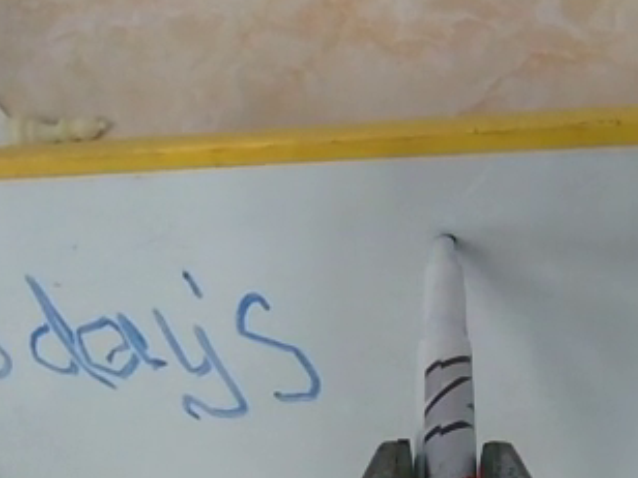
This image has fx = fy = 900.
Input: What's the as-the-crow-flies distance from the surface at (71, 263) to the surface at (286, 3)? Use a full sentence.
Output: The vector from the surface at (71, 263) to the surface at (286, 3) has a length of 10.7 inches.
Input: What distance is the surface at (71, 263) from the camera at? Use a full sentence.
Output: The estimated depth of the surface at (71, 263) from the camera is 9.0 inches.
Input: Say how far the surface at (272, 365) is from the surface at (315, 387). Use a full sentence.
Output: The direct distance between the surface at (272, 365) and the surface at (315, 387) works out to 0.5 inches.
Input: Is the surface at (48, 408) in excess of 4.4 inches from the lens?
Output: Yes.
Input: I want the one farther from the camera, the surface at (286, 3) or the surface at (537, 123). Use a full sentence.
Output: For the surface at (286, 3) versus the surface at (537, 123), the deeper object is the surface at (286, 3).
